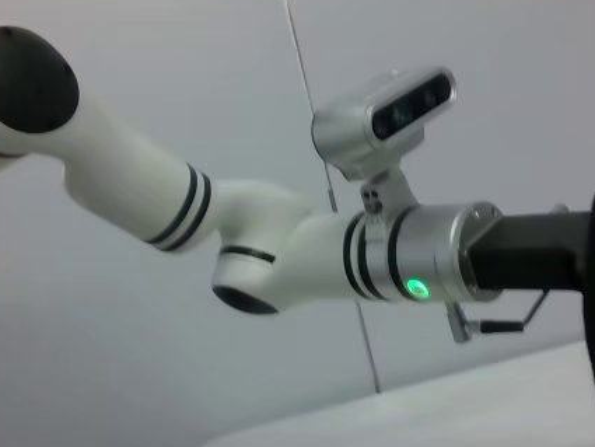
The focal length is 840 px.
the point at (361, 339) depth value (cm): 85
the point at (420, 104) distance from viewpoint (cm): 47
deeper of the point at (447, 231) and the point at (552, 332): point at (552, 332)
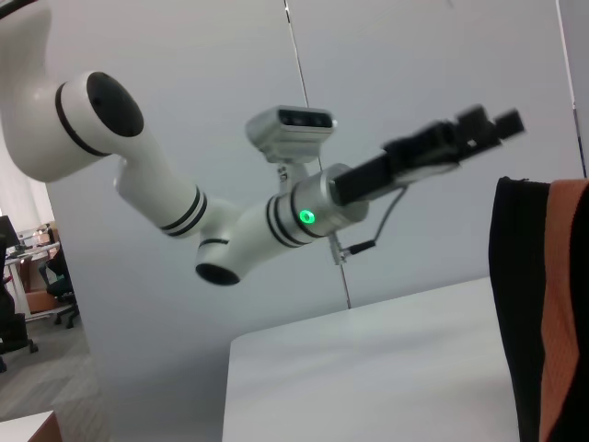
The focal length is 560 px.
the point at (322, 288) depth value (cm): 85
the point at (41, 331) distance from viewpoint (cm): 420
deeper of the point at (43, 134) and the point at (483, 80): point at (483, 80)
